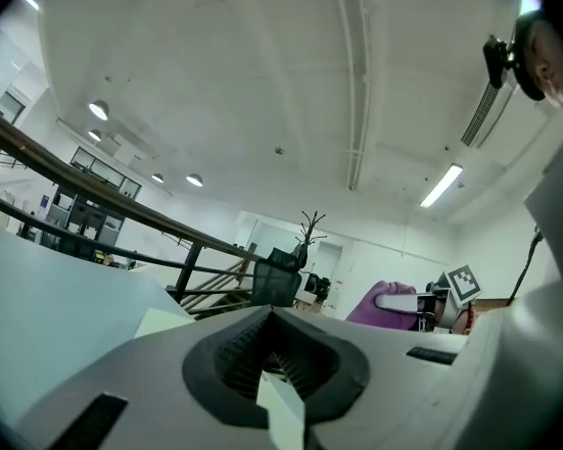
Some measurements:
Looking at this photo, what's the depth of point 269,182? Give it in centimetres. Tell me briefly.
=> The camera sees point 269,182 at a depth of 416.7 cm.
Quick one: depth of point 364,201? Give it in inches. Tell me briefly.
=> Seen from the camera, point 364,201 lies at a depth of 136.6 in.
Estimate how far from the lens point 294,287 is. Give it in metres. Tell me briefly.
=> In camera coordinates, point 294,287 has a depth of 1.417 m.
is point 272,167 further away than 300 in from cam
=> No
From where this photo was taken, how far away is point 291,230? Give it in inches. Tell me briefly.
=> The depth of point 291,230 is 205.9 in.
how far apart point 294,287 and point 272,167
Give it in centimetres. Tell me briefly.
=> As the crow flies, point 294,287 to point 272,167 is 346.6 cm.
